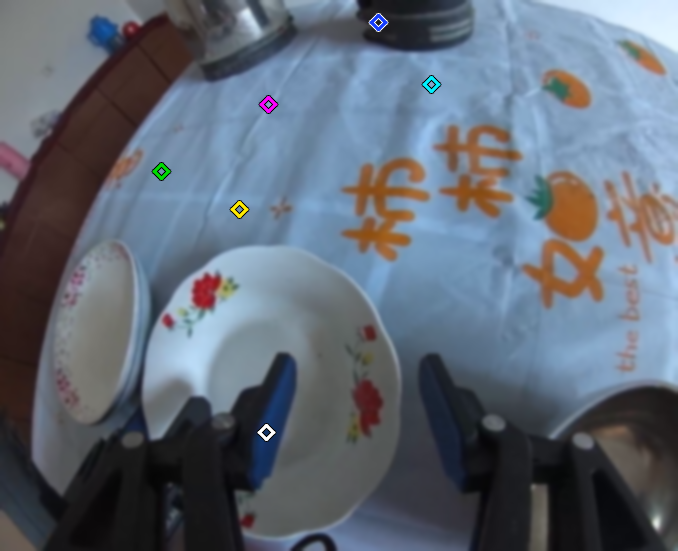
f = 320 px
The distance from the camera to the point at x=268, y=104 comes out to 30.1 cm.
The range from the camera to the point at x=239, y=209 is 25.3 cm.
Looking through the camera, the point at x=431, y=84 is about 24.6 cm away.
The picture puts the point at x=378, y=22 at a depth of 26.4 cm.
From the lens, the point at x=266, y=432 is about 7.8 cm away.
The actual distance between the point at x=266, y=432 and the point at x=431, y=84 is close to 29.7 cm.
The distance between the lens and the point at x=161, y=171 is 32.3 cm.
